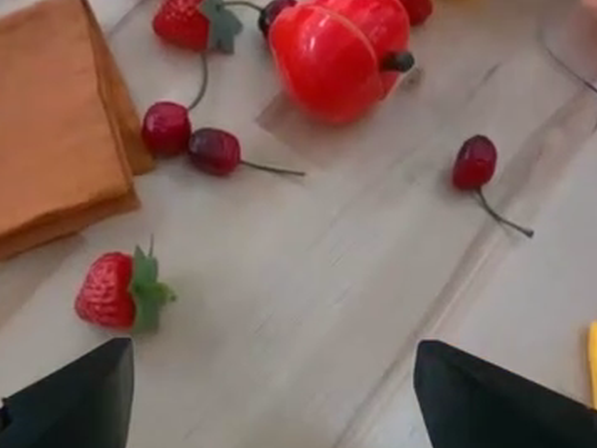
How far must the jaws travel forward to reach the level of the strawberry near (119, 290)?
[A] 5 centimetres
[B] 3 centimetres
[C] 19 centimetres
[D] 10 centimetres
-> D
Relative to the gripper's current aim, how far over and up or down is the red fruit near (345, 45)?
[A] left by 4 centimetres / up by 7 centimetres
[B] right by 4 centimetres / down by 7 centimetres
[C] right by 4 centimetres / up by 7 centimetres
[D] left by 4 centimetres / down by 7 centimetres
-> C
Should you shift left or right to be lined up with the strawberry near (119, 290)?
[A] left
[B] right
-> A
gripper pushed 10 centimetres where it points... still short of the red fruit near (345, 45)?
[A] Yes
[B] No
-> A
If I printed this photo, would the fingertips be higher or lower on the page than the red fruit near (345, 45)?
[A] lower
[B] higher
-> A
